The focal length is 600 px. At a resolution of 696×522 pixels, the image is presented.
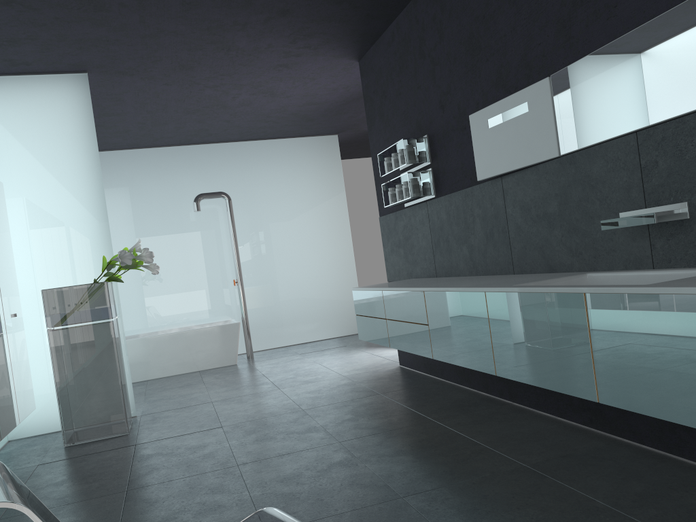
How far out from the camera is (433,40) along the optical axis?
18.1 feet

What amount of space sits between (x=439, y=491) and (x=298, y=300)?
25.6 feet

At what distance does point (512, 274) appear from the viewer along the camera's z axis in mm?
4741

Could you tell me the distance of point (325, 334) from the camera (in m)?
11.2

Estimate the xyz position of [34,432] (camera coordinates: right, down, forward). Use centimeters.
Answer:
(-327, 165, 629)

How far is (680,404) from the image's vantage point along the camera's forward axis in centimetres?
241

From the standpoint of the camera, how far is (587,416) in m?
4.14

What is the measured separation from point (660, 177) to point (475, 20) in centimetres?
227

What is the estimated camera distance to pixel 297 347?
10.6m

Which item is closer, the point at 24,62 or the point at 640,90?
the point at 640,90

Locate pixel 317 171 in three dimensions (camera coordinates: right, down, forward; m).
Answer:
(-0.57, -1.91, 11.20)

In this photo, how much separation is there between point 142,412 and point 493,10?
17.7ft

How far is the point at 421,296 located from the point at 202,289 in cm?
664

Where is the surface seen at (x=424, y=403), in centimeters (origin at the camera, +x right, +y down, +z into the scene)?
(69, 117, 545)

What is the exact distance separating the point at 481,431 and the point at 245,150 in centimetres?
779

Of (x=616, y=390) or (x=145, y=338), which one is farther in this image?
(x=145, y=338)

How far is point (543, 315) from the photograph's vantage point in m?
3.21

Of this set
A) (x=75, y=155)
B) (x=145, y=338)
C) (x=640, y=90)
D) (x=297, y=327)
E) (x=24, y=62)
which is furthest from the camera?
(x=297, y=327)

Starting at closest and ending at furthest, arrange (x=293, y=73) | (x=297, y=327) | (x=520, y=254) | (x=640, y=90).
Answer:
(x=640, y=90) → (x=520, y=254) → (x=293, y=73) → (x=297, y=327)

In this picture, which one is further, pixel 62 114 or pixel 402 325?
pixel 62 114

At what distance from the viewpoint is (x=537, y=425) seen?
14.3 feet

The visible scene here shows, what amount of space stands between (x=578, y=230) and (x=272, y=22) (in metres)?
3.70

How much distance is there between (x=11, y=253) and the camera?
576 cm
